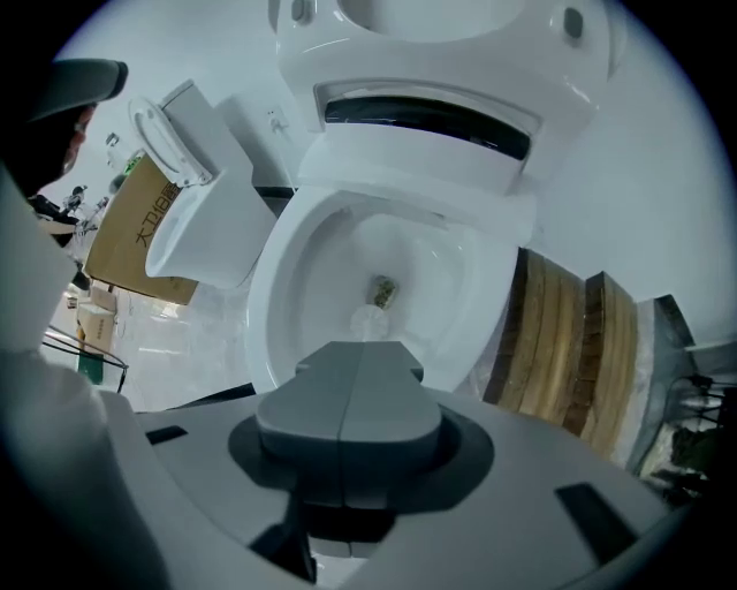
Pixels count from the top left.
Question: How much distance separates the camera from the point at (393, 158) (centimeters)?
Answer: 20.9 cm

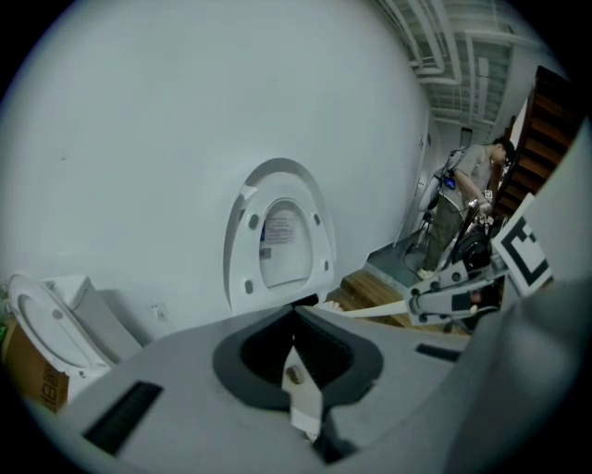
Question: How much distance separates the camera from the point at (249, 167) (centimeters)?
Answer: 41.4 cm

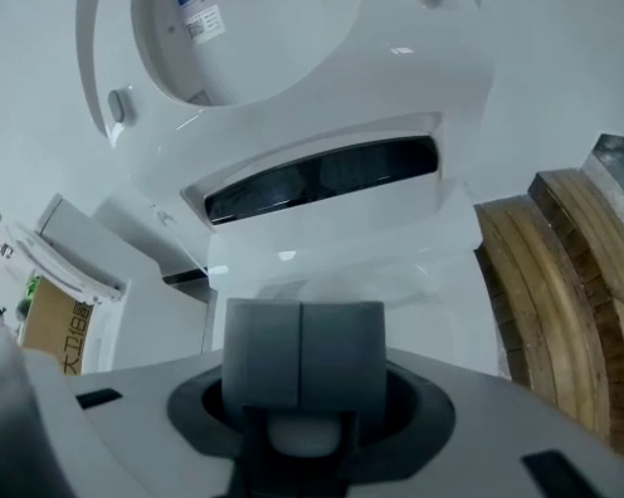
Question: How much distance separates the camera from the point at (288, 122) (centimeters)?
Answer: 14.6 cm

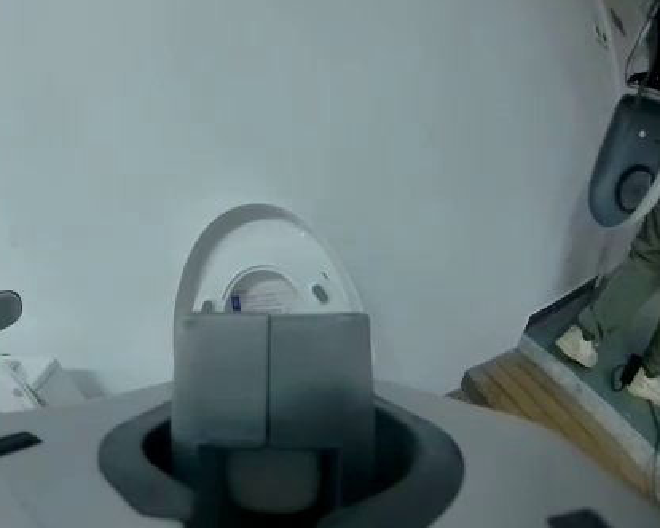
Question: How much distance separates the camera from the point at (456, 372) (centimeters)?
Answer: 98.0 cm

